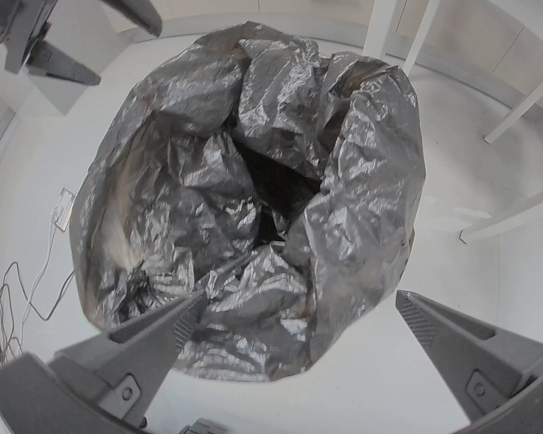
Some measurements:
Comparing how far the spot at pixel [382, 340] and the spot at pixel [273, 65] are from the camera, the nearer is the spot at pixel [273, 65].
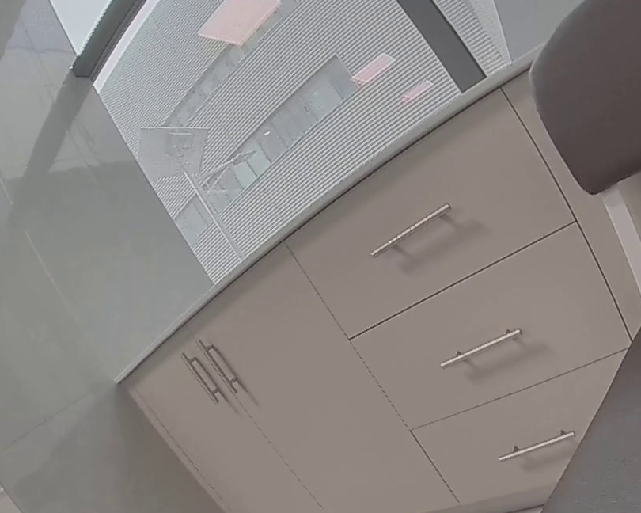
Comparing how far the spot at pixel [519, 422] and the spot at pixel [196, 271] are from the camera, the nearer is the spot at pixel [519, 422].
